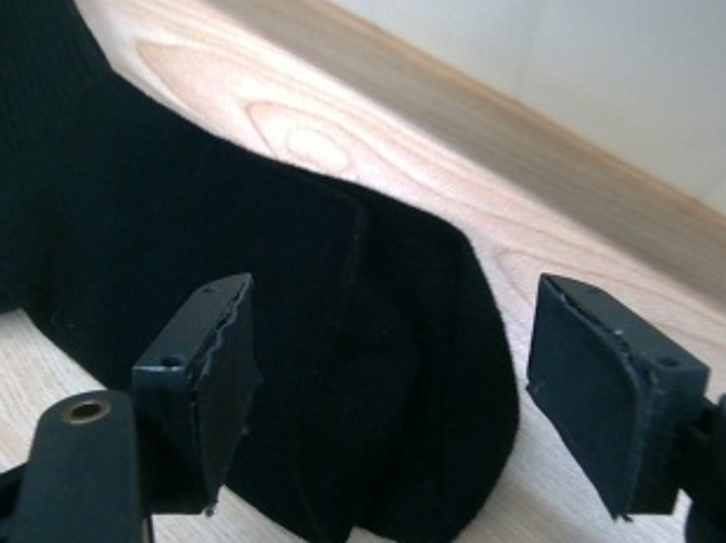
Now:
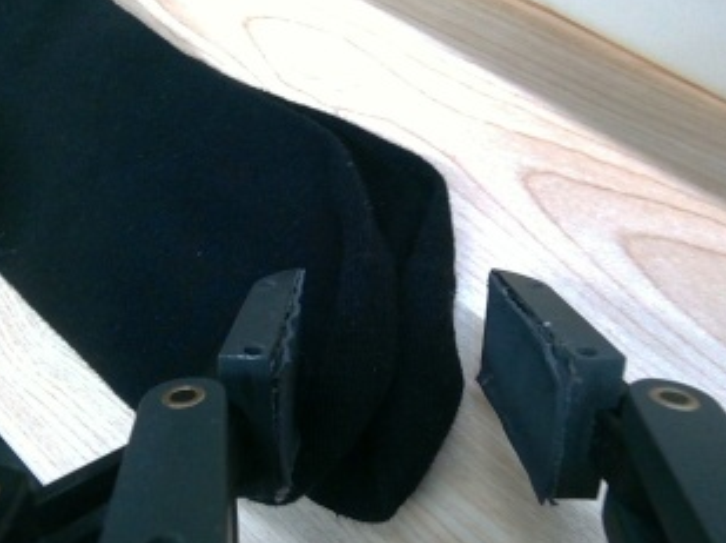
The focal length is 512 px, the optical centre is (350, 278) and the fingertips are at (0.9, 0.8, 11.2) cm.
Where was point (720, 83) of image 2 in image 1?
[667, 175]
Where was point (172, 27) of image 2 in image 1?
[192, 114]
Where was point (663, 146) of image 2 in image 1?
[619, 229]
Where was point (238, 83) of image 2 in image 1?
[265, 159]
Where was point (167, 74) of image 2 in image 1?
[199, 154]
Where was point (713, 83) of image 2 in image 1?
[661, 175]
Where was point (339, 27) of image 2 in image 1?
[332, 113]
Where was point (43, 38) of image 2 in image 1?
[81, 129]
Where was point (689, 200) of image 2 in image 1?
[642, 279]
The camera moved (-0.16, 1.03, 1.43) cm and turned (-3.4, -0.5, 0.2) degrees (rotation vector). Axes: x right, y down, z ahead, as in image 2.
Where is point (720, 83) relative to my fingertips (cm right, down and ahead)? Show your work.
Same point in image 1: (667, 175)
Lens distortion: small
Corrected for the turn = (667, 175) rotated by (3.4, 0.5, -0.2) degrees = (677, 141)
Disparity in y = 141 - 83 = 58 px
Pixels from centre = 141 - 278 = -137 px
Depth = (focal length × move down - pixels from centre × move ahead) / disparity = (512 × 1.03 - (-137) × 1.43) / 58 = (527.36 - (-195.91)) / 58 = 723.27 / 58 = 12.5 cm
Right of the camera = (x - centre x) × depth / focal length = (720 - 350) × 12.5 / 512 = 9.0 cm
Down from the camera = (y - centre y) × depth / focal length = (83 - 278) × 12.5 / 512 = -4.8 cm
From the fingertips = (right, down, depth) - fingertips = (9.0, -4.8, 12.5) - (0.9, 0.8, 11.2) = (8.1, -5.6, 1.3) cm
Between the fingers? no
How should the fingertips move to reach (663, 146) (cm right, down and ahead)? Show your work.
Same point in image 1: (619, 229)
Lens distortion: small
Corrected for the turn = (619, 229) rotated by (3.4, 0.5, -0.2) degrees = (627, 197)
Disparity in y = 197 - 146 = 51 px
Pixels from centre = 197 - 278 = -81 px
Depth = (focal length × move down - pixels from centre × move ahead) / disparity = (512 × 1.03 - (-81) × 1.43) / 51 = (527.36 - (-115.83)) / 51 = 643.19 / 51 = 12.6 cm
Right of the camera = (x - centre x) × depth / focal length = (663 - 350) × 12.6 / 512 = 7.7 cm
Down from the camera = (y - centre y) × depth / focal length = (146 - 278) × 12.6 / 512 = -3.2 cm
From the fingertips = (right, down, depth) - fingertips = (7.7, -3.2, 12.6) - (0.9, 0.8, 11.2) = (6.8, -4.0, 1.4) cm
Between the fingers? no
